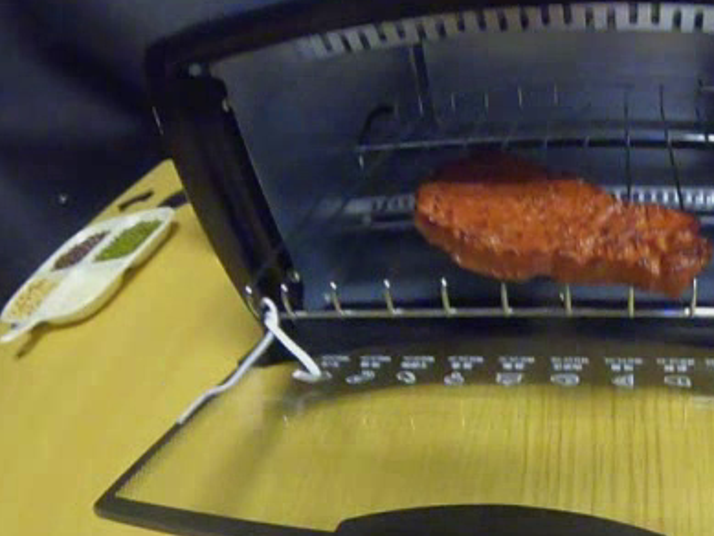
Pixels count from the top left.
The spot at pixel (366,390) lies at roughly 284mm from the camera.
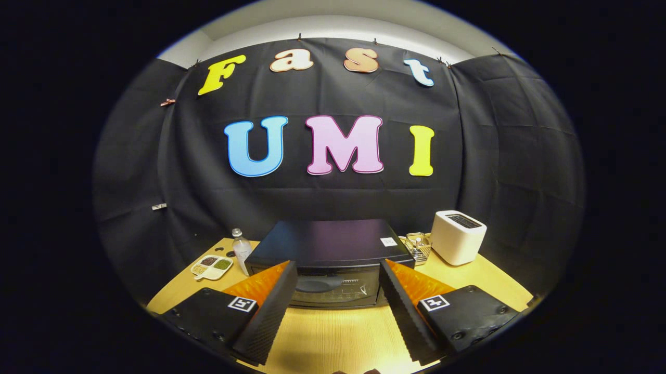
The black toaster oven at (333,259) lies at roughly 286mm from the camera.
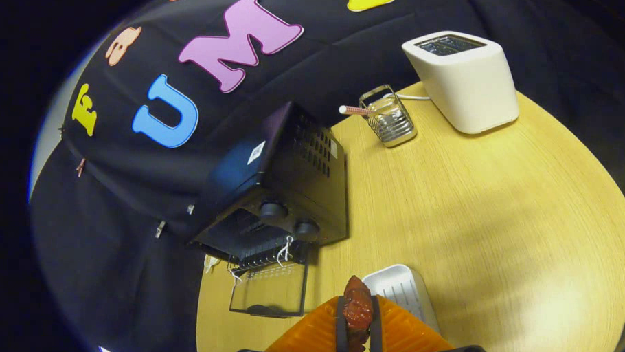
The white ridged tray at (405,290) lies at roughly 213mm from the camera.
